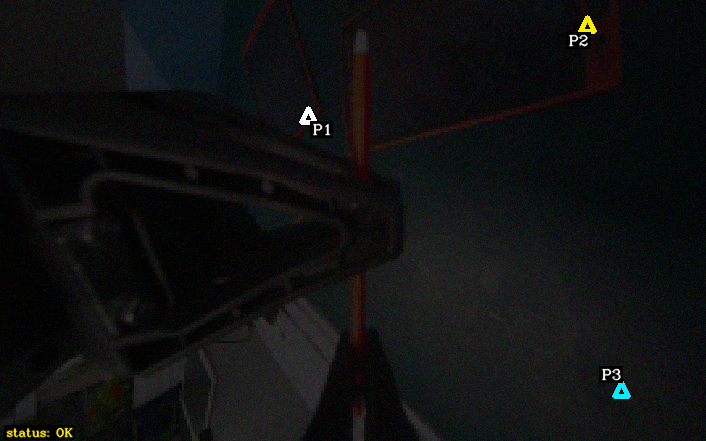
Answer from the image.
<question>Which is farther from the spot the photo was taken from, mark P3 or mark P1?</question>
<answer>mark P1</answer>
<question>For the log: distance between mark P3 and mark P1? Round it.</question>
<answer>about 36 cm</answer>
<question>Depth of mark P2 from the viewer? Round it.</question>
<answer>about 16 cm</answer>
